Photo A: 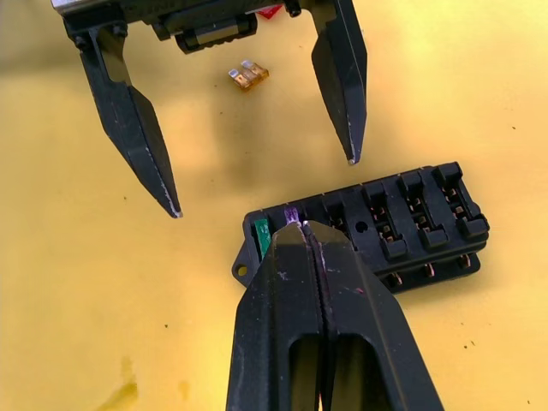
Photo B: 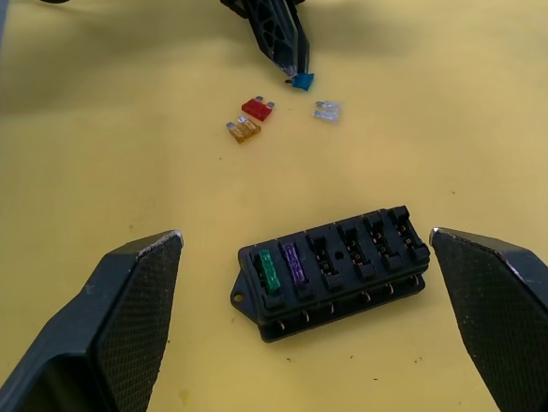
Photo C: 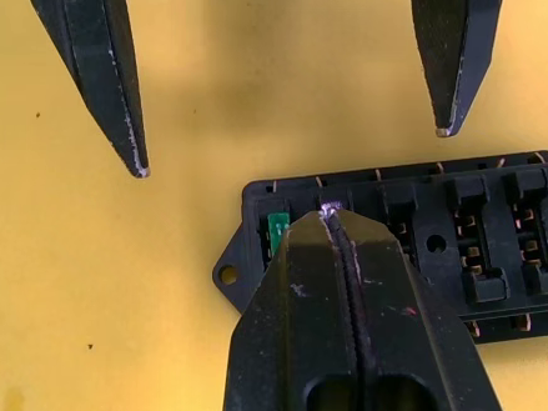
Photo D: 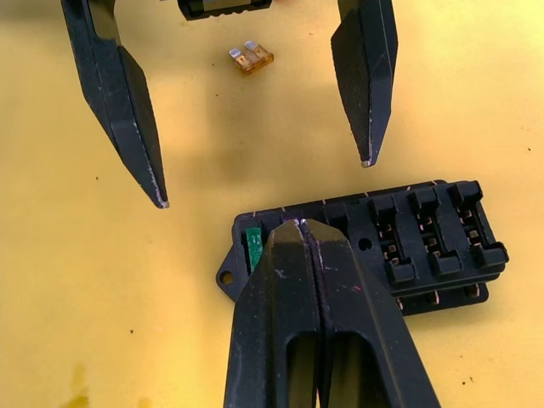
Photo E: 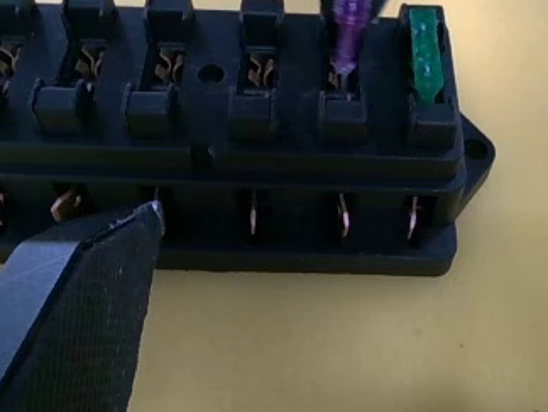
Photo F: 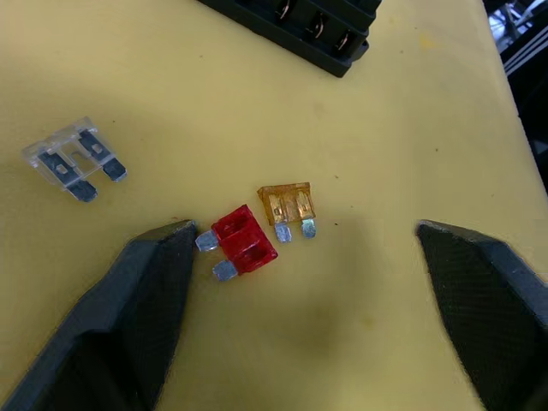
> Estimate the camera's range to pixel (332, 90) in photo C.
The depth is 15.0 cm.
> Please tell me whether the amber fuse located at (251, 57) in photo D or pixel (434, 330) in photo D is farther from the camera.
The amber fuse located at (251, 57) in photo D is further away.
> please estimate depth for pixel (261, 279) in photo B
Its depth is about 17.2 cm.
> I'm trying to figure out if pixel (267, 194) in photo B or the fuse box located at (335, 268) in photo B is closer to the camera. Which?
The fuse box located at (335, 268) in photo B is closer.
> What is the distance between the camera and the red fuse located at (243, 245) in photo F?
The camera is 9.7 cm from the red fuse located at (243, 245) in photo F.
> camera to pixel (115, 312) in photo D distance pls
About 13.2 cm from the camera.
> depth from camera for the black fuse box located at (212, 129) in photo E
Roughly 11.5 cm.
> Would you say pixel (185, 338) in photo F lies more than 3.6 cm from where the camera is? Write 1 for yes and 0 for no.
1
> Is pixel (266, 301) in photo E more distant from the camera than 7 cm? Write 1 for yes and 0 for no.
1
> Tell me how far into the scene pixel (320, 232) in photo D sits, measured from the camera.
It's about 9.1 cm away.
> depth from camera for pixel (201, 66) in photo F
12.7 cm or so.
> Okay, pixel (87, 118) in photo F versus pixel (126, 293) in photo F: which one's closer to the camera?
Closer: pixel (126, 293) in photo F
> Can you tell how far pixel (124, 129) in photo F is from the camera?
About 10.3 cm.
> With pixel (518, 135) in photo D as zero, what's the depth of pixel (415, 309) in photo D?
Depth difference is -3.7 cm.
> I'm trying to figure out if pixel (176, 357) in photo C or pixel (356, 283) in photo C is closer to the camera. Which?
Pixel (356, 283) in photo C is in front.
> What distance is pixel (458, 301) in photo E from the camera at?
Looks like 12.7 cm.
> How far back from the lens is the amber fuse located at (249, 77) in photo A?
18.3 cm or so.
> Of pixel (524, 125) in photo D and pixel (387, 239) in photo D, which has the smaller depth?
pixel (387, 239) in photo D
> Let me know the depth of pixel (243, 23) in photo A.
14.1 cm or so.
